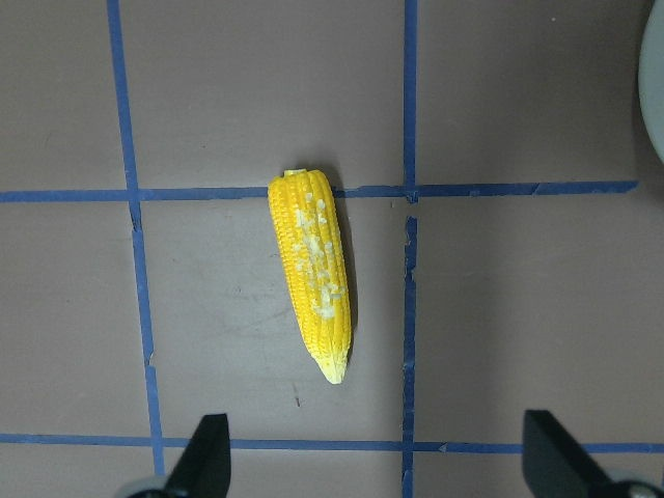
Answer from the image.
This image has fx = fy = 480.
<question>to reach the corn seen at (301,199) the gripper should move how much each direction in its frame
(Unit: mm) A rough figure will do. Digits only. Positive means right and down and forward.</question>
<answer>(-39, -73, 212)</answer>
